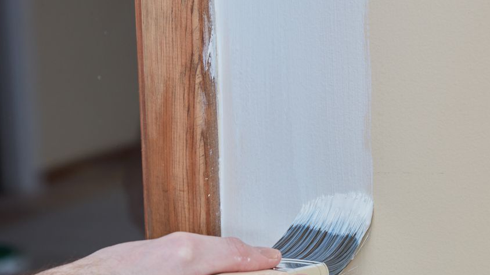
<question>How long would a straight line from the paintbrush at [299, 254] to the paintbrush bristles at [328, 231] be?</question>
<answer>30 mm.</answer>
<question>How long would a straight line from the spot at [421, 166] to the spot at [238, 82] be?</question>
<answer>168 mm.</answer>
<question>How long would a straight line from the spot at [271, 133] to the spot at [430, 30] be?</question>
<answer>153 mm.</answer>
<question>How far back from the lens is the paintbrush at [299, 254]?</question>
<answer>686 mm.</answer>
